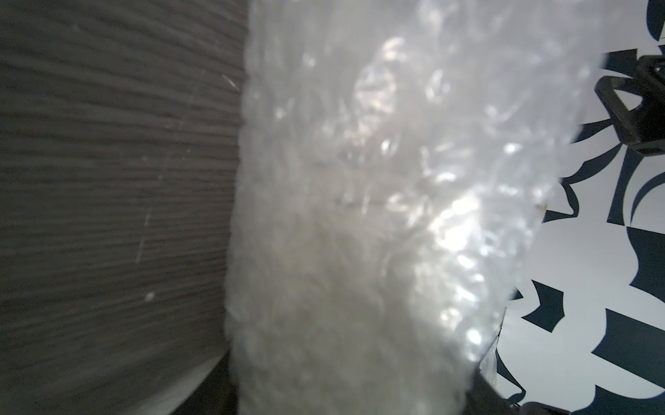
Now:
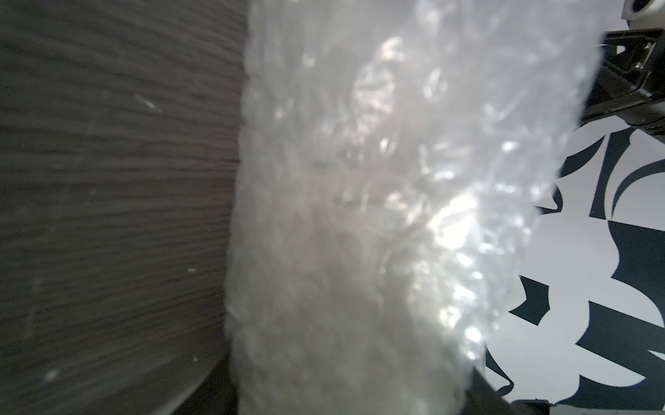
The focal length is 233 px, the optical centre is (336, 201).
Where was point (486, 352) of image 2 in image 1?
[497, 358]
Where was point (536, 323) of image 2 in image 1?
[550, 329]
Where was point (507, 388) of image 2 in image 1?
[519, 396]
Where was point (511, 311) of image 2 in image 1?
[524, 317]
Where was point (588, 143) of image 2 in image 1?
[606, 148]
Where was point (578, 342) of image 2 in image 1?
[594, 351]
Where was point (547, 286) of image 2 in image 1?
[561, 293]
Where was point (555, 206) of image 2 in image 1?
[571, 211]
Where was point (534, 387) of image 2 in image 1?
[548, 395]
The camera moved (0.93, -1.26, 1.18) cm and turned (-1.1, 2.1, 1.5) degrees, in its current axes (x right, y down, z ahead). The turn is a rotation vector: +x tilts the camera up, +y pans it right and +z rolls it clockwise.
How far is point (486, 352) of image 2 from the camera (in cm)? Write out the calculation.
In image 1: (497, 358)
Lens distortion: small, but non-square pixels can throw off triangulation
Depth by eye ≈ 60.9 cm
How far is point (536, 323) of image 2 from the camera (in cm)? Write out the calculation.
In image 1: (550, 329)
Lens distortion: small, but non-square pixels can throw off triangulation
Depth by eye ≈ 54.3 cm
